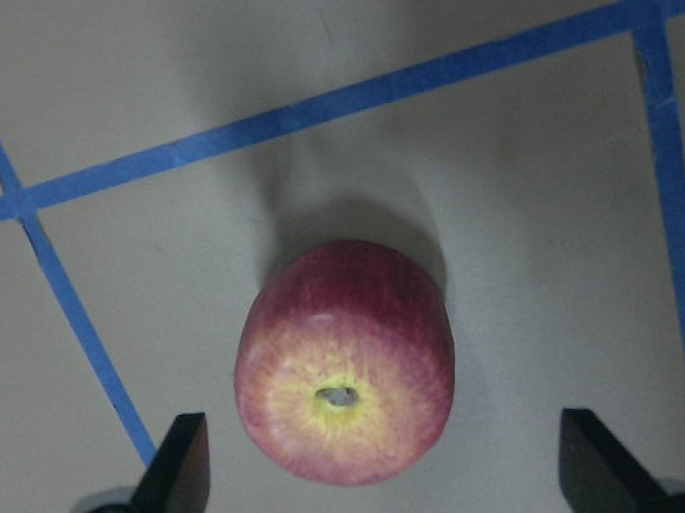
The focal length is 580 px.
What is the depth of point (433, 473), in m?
0.25
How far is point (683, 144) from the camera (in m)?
0.19
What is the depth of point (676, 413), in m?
0.23
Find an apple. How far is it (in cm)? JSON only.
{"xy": [344, 364], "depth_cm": 17.2}
